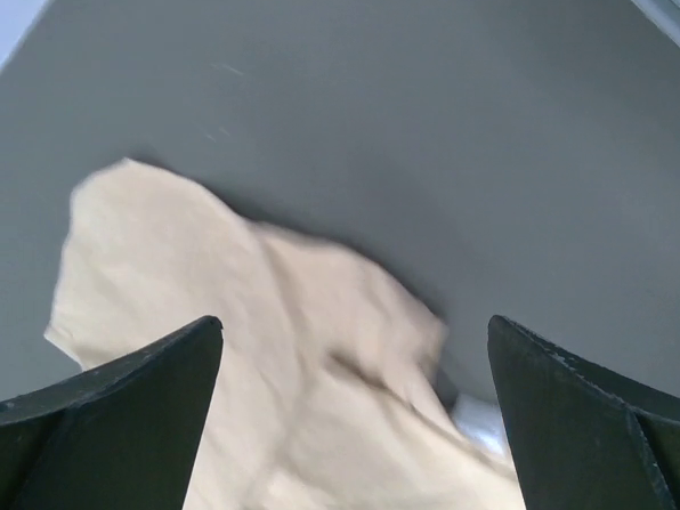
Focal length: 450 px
What's the left-right separation from the fingertips to the tan cloth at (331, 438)? A rough figure will do. Spell it out.
two centimetres left

